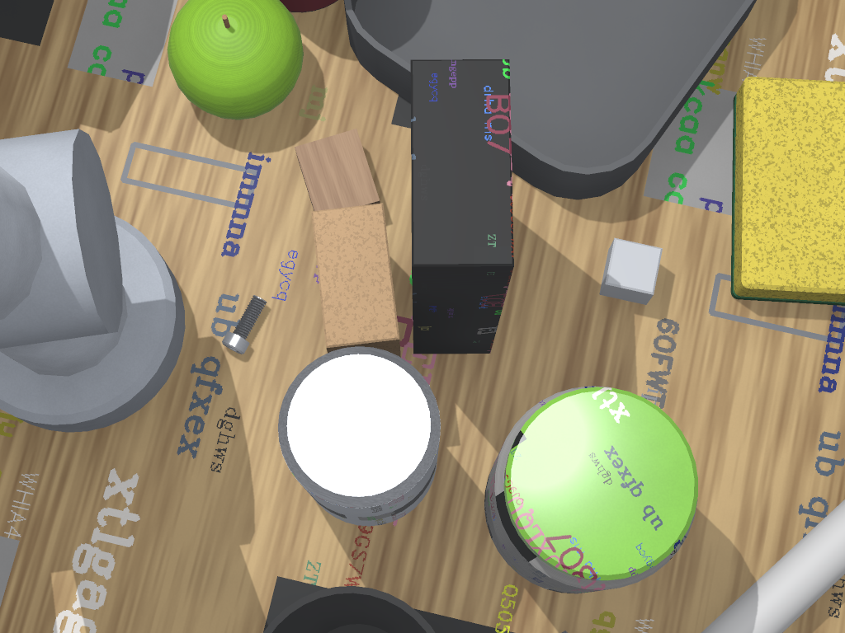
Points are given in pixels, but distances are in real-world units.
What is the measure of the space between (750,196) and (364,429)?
0.244 metres

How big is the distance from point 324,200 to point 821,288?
0.246m

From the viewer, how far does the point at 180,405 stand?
2.235 ft

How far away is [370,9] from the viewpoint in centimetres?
72.3

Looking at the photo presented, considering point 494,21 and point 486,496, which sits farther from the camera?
point 494,21

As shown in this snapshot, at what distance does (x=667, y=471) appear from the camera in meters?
0.556

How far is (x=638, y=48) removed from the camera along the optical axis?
0.719 m

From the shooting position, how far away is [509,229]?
51.8cm

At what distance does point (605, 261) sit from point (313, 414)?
20.6 centimetres

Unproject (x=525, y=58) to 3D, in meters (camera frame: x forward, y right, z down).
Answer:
(0.717, 0.053, -0.134)

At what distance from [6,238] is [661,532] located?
10.83 inches

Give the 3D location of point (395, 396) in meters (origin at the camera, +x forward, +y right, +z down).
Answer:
(0.559, -0.011, 0.033)

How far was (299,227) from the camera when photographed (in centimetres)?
70.1

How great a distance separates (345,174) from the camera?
0.685 m

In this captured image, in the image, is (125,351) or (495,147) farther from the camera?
(125,351)

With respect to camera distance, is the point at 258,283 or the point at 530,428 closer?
the point at 530,428

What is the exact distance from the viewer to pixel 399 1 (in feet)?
2.376
